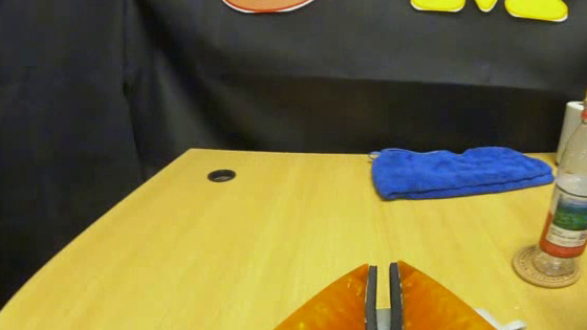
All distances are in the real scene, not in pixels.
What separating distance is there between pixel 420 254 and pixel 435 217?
4.03 inches

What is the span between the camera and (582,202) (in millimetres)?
235

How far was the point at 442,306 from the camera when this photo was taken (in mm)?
105

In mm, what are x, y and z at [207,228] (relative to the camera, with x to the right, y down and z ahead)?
(-124, 101, 454)

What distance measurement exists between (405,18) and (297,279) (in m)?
0.58

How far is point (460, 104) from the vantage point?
0.61 m

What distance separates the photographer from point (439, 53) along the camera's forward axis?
592 millimetres

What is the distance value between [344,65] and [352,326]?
2.084 ft

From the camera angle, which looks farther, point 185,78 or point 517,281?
point 185,78

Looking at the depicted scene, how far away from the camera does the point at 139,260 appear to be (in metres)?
0.37

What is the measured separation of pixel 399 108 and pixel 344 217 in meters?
0.32

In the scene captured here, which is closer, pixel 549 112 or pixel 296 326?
pixel 296 326

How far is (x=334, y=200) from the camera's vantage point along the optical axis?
0.53 metres

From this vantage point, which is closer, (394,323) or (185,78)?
(394,323)

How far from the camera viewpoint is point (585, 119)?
22.3cm

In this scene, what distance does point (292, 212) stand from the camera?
501 millimetres

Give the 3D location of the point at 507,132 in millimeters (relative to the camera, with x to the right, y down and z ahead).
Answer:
(456, -73, 610)
